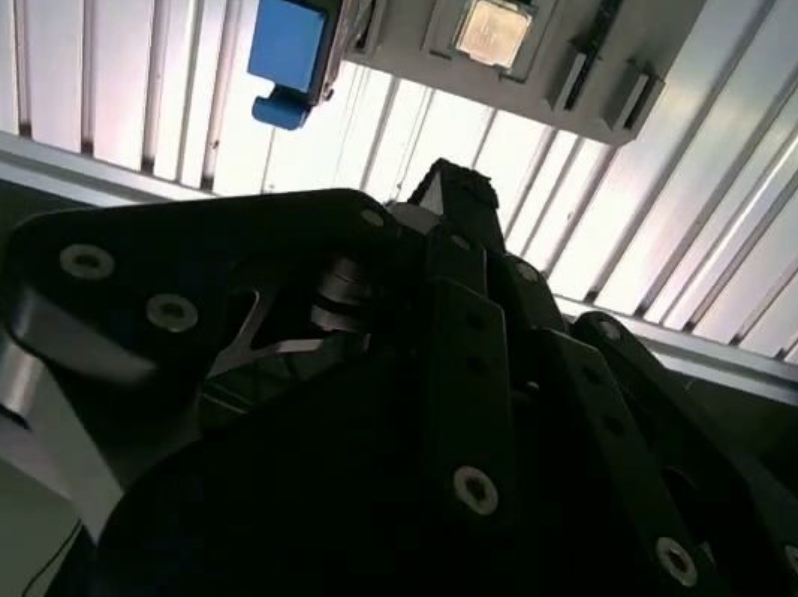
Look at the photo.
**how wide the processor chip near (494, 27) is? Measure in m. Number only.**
0.035

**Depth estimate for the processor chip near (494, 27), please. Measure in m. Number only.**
0.314

